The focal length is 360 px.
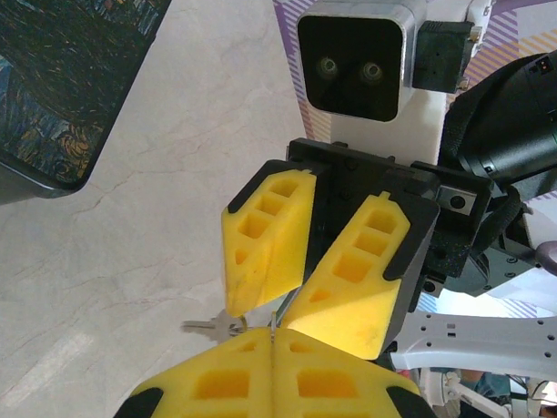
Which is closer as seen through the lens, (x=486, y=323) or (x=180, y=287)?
(x=180, y=287)

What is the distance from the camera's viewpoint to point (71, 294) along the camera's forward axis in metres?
0.244

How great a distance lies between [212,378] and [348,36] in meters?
0.117

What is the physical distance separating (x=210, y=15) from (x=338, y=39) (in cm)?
35.9

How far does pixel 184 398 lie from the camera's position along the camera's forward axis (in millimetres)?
60

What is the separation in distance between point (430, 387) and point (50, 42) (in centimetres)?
66.5

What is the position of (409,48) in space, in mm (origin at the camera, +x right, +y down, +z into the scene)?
(45, -55, 123)

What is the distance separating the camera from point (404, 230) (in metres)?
0.123

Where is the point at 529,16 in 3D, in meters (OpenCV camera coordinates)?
(0.367, -0.282, 0.531)

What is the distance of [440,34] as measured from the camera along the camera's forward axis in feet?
0.391

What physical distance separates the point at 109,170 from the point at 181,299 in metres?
0.136

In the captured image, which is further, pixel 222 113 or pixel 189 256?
pixel 222 113

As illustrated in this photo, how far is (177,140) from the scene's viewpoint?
355mm

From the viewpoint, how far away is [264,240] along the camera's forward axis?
0.416 feet

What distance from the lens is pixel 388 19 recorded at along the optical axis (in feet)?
0.384

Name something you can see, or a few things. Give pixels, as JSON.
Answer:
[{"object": "key", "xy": [212, 325]}]

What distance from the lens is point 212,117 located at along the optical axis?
41.1 cm

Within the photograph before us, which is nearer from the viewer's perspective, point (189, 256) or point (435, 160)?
point (435, 160)
